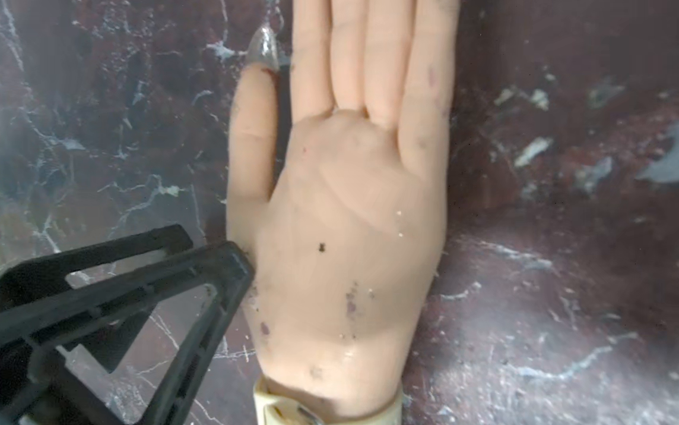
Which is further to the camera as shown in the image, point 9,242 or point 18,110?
point 9,242

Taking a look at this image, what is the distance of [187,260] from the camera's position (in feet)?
0.419

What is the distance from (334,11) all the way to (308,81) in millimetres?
22

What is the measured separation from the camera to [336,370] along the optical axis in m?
0.125

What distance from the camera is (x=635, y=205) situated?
0.365ft

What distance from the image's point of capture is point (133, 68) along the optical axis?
244mm

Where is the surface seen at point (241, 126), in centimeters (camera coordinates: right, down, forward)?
(-3.7, -2.9, 15.4)

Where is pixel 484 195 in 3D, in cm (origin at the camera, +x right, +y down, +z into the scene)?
(4.8, -0.5, 13.4)

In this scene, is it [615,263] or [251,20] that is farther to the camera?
[251,20]

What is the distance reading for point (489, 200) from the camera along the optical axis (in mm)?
133

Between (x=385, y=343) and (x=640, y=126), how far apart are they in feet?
0.293

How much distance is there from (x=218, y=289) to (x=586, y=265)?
11.5 centimetres

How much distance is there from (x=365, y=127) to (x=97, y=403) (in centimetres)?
11.2

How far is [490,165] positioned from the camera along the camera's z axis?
0.433ft

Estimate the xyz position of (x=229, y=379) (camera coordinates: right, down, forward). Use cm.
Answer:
(-6.6, 9.4, 23.2)

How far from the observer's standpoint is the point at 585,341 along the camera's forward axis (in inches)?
4.77

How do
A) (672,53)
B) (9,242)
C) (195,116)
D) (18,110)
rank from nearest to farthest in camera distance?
(672,53)
(195,116)
(18,110)
(9,242)

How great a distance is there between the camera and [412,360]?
0.517ft

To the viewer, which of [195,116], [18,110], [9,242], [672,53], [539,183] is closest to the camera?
[672,53]

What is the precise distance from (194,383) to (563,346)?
11.9cm

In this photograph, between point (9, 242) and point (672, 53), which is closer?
point (672, 53)

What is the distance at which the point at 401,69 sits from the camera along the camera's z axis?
124mm

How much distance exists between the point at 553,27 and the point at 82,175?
316 mm
